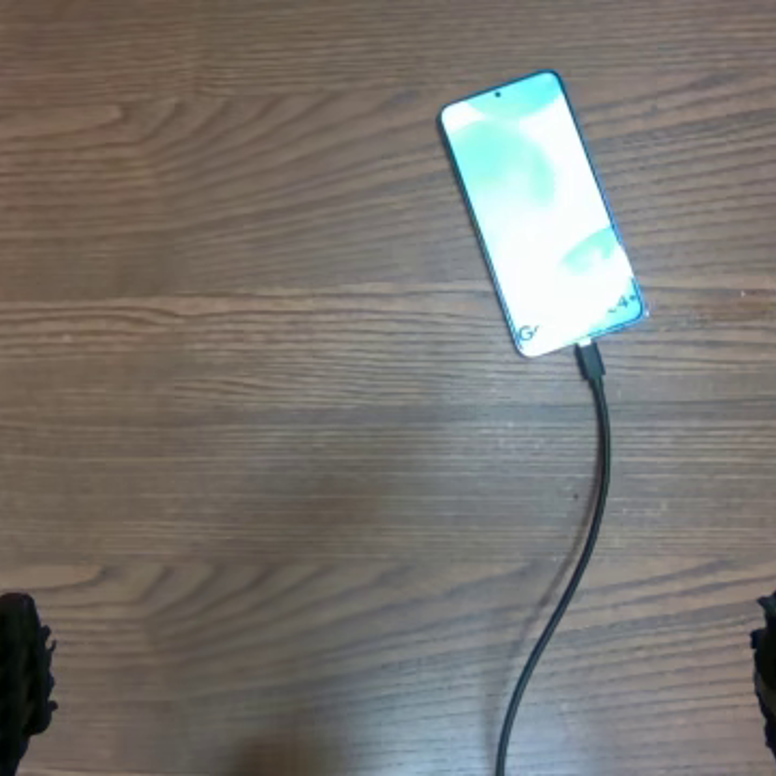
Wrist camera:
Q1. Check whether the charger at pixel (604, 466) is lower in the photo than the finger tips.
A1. No.

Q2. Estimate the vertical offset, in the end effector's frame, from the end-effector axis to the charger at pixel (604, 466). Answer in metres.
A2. 0.141 m down.

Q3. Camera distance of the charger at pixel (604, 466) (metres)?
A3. Roughly 0.396 m.

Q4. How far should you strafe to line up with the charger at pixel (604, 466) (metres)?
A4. 0.125 m right.

